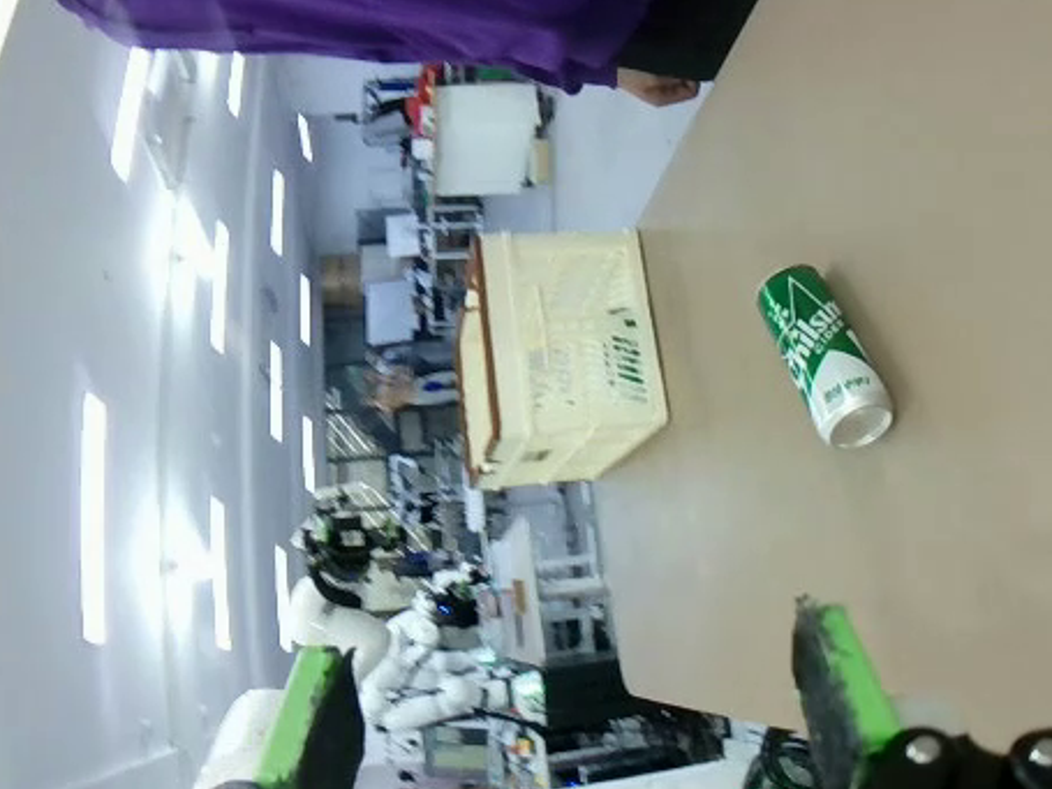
(1) will need to grip the can, how wide is it
In centimetres, please. Round it. Return JSON.
Solution: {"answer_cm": 5}
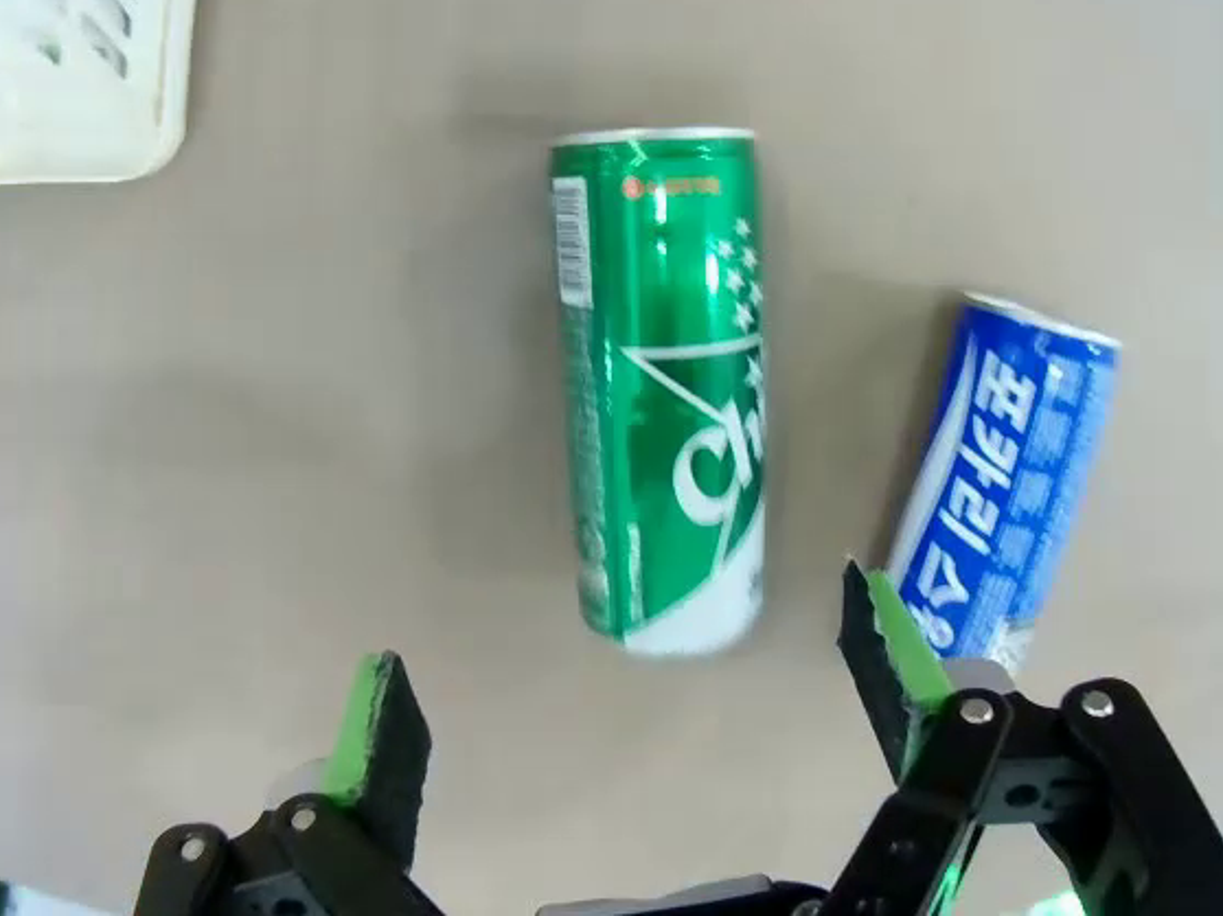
(2) will need to grip the green can @ (658, 257), how wide is it
In centimetres, please. Round it. Return JSON.
Solution: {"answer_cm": 5}
